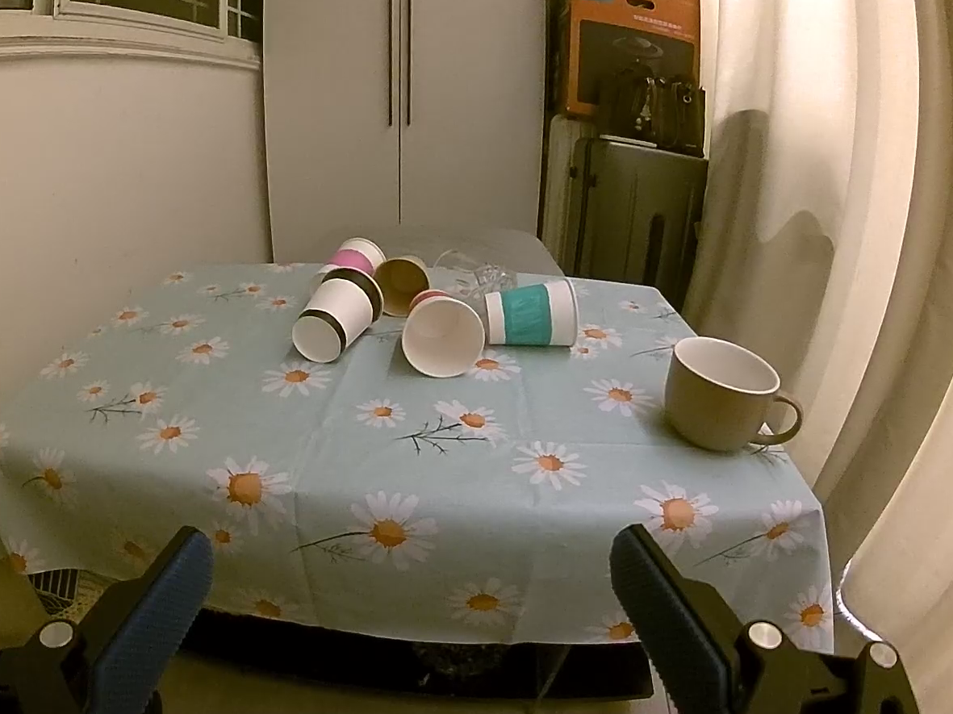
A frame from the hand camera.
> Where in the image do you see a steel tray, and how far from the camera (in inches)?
not found
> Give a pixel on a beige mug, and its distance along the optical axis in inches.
(724, 392), 12.5 inches
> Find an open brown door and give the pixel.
no open brown door in view
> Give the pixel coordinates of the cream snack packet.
no cream snack packet in view
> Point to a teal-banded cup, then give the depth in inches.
(532, 313), 18.9 inches
